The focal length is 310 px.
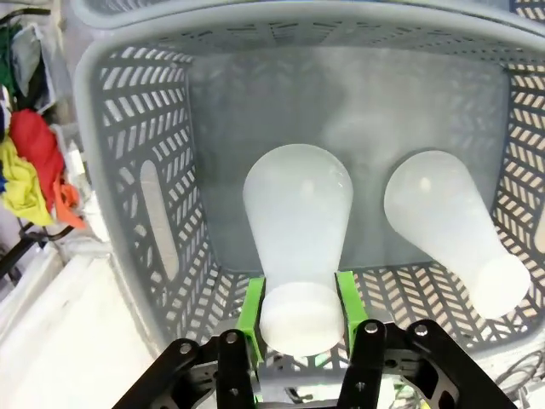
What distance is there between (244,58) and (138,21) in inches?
4.93

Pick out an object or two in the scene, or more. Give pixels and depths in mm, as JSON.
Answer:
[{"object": "translucent white conical flask", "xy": [298, 213], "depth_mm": 176}]

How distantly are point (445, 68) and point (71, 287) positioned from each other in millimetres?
1500

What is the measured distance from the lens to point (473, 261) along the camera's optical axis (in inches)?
6.00

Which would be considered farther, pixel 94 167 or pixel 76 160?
pixel 76 160

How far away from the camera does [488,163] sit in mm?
238

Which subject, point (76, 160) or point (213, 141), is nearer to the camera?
point (213, 141)

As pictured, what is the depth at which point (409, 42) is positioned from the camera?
163 millimetres

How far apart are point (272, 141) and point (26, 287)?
150.1 centimetres

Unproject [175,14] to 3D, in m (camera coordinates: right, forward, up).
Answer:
(-0.038, 0.098, 0.074)

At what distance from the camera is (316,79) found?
21.8cm

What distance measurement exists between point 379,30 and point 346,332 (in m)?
0.14

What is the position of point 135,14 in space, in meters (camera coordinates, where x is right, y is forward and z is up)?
(-0.054, 0.096, 0.077)

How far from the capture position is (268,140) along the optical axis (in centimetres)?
24.1

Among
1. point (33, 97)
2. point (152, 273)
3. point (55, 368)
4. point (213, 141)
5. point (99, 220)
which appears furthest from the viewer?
point (99, 220)

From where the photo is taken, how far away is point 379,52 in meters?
0.20

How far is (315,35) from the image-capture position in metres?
0.16

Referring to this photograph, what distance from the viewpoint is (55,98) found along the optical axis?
973 millimetres
